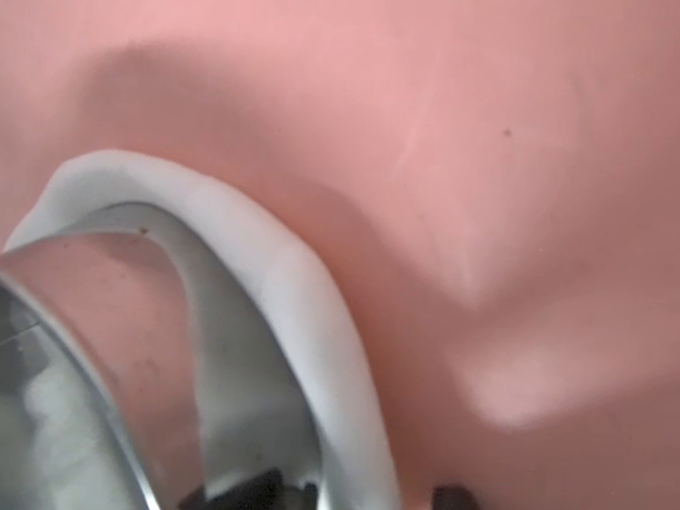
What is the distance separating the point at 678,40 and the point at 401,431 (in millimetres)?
68

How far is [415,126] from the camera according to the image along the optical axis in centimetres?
8.0

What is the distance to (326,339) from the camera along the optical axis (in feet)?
0.309

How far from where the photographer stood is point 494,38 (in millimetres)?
70

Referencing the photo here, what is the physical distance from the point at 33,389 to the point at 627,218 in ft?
0.364

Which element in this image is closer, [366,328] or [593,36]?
[593,36]

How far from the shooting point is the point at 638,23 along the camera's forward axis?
0.060 m

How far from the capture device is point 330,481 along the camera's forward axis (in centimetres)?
10.0

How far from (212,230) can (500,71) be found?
5.3cm

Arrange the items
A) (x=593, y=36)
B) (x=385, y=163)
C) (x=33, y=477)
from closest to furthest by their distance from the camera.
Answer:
(x=593, y=36) < (x=385, y=163) < (x=33, y=477)

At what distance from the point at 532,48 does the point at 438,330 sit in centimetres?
4.0

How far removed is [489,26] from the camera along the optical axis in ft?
0.228

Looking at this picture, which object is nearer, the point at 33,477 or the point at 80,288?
the point at 80,288

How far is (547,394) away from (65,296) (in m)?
0.068

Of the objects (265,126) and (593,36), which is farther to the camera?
(265,126)

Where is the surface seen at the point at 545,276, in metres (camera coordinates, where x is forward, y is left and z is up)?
(0.078, -0.026, -0.002)

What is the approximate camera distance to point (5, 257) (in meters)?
0.099

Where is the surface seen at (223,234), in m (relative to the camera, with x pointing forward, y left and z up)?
(0.100, 0.018, 0.004)

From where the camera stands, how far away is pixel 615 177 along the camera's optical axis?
6.8 cm

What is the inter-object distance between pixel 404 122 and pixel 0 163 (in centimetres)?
11.1

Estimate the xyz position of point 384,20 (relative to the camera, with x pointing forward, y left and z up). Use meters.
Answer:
(0.077, -0.006, 0.029)

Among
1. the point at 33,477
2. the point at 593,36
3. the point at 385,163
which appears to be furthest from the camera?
the point at 33,477

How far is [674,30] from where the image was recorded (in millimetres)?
59
